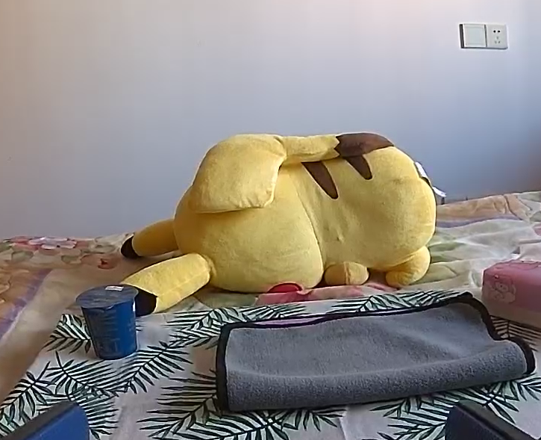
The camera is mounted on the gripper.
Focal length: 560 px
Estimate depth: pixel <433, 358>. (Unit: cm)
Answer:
50.3
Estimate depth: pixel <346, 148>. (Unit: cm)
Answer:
81.0
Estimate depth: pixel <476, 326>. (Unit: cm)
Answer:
56.6
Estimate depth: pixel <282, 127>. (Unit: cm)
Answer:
179.0
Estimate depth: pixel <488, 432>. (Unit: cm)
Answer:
10.6
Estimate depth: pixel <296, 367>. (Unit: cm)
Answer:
51.2
